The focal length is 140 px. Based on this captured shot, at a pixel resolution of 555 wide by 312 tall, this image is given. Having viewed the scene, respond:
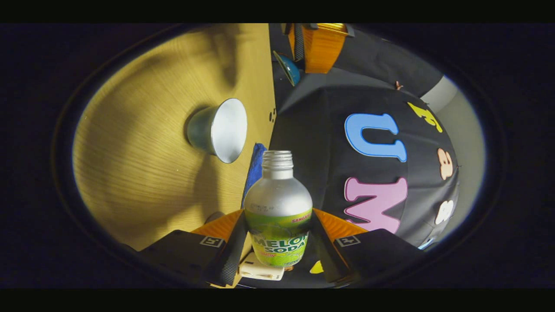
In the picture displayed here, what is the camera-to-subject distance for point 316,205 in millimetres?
472

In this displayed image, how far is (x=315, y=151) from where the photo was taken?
0.55 m

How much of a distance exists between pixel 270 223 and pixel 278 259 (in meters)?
0.07

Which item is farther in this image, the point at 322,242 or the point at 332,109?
the point at 332,109

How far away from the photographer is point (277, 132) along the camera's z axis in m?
0.63

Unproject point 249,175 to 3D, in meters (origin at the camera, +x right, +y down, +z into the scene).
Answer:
(-0.080, 0.050, 0.381)

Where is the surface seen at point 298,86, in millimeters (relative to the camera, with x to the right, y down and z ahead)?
(96, -396, 574)

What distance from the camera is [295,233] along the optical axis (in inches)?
4.71

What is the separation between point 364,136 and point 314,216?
20.71 inches

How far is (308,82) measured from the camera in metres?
0.56

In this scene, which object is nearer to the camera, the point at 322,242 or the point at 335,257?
the point at 335,257

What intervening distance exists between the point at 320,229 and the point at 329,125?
551mm

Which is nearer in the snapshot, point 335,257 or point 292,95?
point 335,257

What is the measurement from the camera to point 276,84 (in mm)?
582

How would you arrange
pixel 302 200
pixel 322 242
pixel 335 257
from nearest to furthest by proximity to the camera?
pixel 335 257 < pixel 322 242 < pixel 302 200

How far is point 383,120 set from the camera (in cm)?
47.8

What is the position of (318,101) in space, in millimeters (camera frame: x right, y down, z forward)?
(177, -291, 548)

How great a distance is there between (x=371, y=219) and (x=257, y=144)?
0.52 metres

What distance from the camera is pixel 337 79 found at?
0.51 meters

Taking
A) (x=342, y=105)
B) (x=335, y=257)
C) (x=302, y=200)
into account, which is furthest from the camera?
(x=342, y=105)

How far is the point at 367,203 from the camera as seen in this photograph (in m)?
0.42

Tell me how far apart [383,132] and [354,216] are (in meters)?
0.42

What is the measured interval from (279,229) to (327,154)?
471 millimetres
